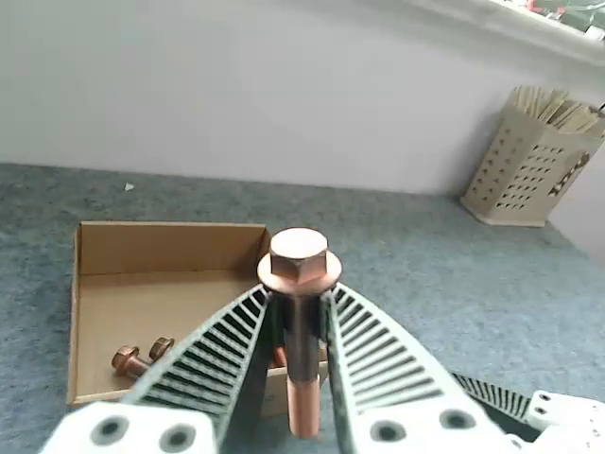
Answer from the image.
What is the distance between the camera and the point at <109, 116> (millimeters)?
Depth: 429 mm.

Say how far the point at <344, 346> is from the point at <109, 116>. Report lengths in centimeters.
Around 41 cm.

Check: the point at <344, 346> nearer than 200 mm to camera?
yep

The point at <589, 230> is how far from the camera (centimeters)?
Somewhere near 83 cm.

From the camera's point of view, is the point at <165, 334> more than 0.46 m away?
nope

